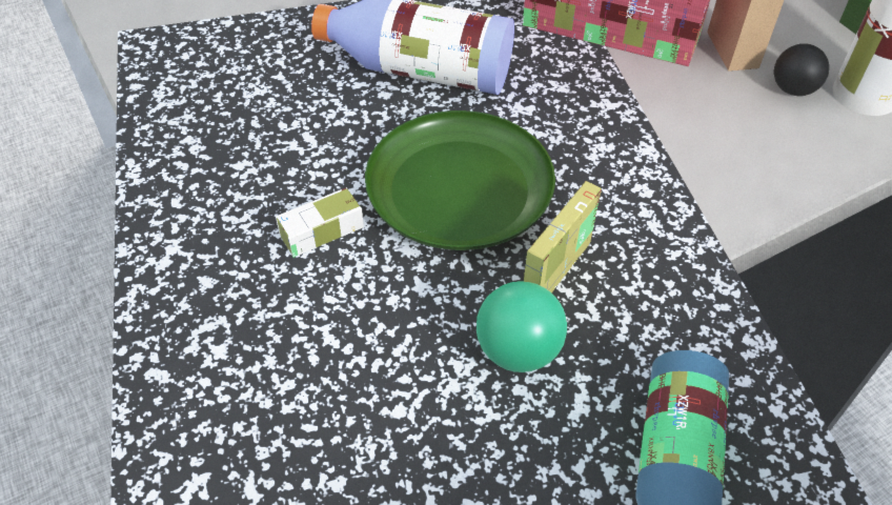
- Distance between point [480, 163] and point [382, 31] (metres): 0.14
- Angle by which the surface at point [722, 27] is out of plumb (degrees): 0
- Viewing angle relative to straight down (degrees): 39
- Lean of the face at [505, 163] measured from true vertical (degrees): 90
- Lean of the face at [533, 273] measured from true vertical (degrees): 0
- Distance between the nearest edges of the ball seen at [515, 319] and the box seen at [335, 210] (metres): 0.12
